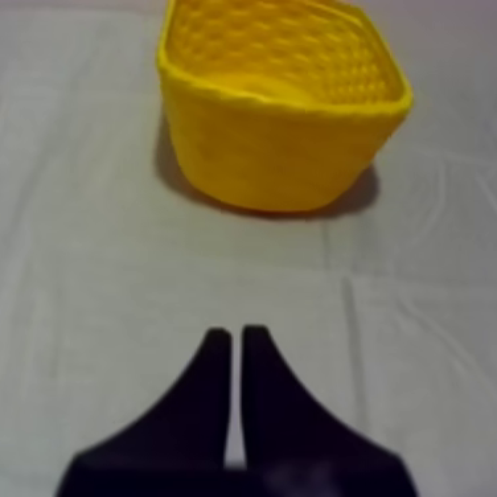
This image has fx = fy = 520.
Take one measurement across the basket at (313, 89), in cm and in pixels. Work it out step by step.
True span ≈ 16.0 cm
Edges: (164, 105), (410, 105)
Apparent span = 410 − 164 = 246 px
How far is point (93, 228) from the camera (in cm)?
33.4
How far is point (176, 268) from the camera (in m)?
0.33
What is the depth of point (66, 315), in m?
0.29
